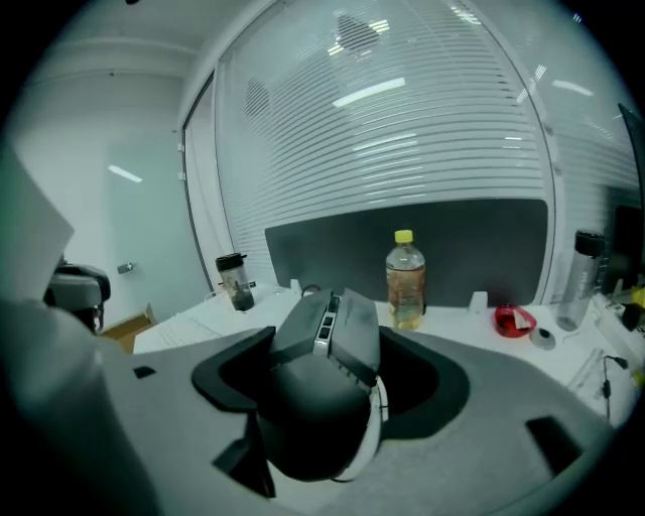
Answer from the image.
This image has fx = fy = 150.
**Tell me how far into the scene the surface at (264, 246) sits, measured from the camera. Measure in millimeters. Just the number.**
636

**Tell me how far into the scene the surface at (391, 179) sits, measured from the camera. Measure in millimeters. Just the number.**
325

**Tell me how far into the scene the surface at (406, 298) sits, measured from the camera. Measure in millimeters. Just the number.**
257

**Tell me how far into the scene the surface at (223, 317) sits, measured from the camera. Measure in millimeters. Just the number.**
442

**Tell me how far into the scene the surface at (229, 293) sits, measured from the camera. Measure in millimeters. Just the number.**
465

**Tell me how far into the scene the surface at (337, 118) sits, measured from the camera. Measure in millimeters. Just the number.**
340

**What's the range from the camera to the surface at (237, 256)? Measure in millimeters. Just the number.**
454

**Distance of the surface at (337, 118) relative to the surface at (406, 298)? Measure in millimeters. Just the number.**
485

